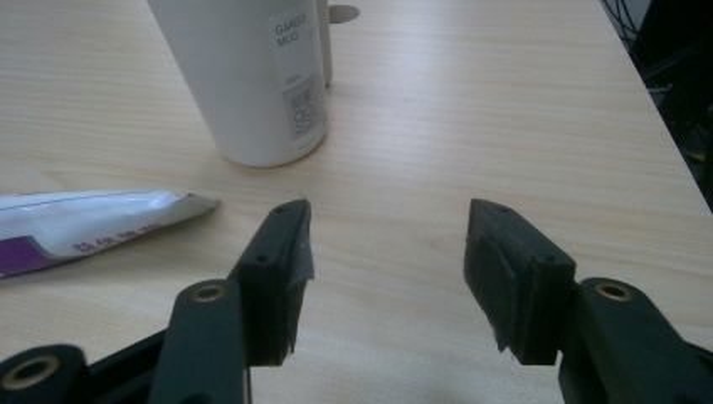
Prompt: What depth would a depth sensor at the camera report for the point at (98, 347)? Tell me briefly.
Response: That's 145 mm.

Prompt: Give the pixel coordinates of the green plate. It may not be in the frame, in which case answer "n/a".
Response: n/a

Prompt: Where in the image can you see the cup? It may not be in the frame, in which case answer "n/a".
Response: (248, 76)

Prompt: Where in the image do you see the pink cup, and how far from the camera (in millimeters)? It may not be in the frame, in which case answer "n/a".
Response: n/a

